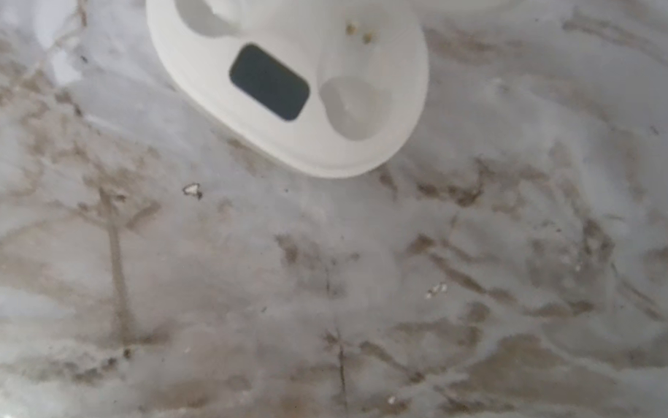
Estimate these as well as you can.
Which sits in front relative to the camera, pixel (623, 356) or pixel (9, 149)? That's pixel (9, 149).
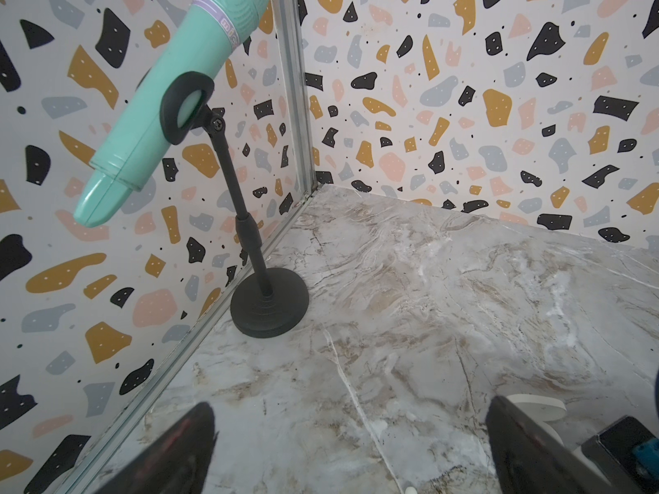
Which sits in front relative to the camera, pixel (453, 273) or pixel (77, 145)? That's pixel (77, 145).
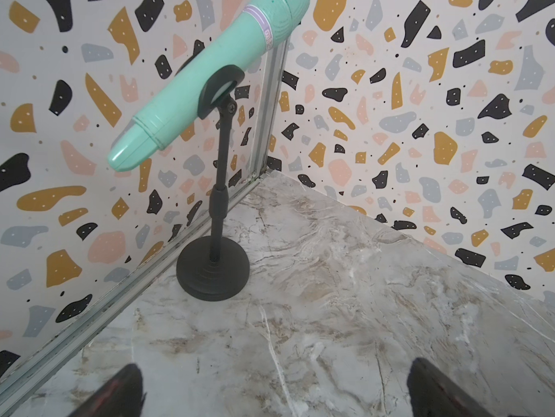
Which sits in front relative to the camera, pixel (476, 336) or pixel (17, 295)? That's pixel (17, 295).
